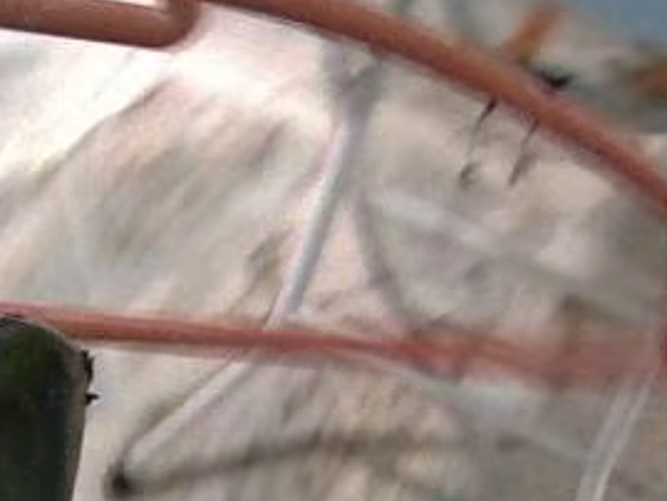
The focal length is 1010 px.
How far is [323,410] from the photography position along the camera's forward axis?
1.05 m

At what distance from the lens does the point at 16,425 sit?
0.07m

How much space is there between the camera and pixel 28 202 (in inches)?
46.62

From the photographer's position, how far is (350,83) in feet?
2.86

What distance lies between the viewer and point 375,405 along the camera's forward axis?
3.477ft

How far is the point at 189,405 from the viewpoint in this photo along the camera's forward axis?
3.360 ft
